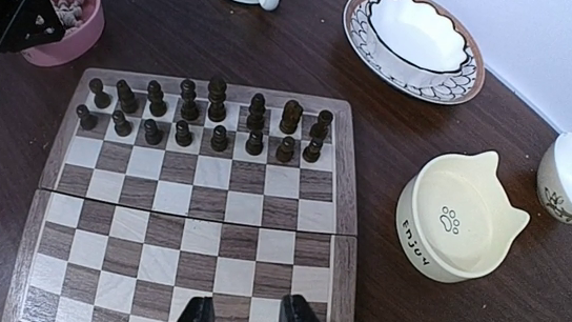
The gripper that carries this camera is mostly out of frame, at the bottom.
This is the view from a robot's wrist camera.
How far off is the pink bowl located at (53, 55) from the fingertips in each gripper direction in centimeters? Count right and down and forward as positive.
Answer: -22.7, -0.7, +31.5
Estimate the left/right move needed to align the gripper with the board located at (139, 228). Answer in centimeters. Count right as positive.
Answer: -8.7
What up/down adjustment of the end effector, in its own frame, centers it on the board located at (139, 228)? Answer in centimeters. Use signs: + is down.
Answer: +10.6
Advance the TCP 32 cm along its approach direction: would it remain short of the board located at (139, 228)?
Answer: nope
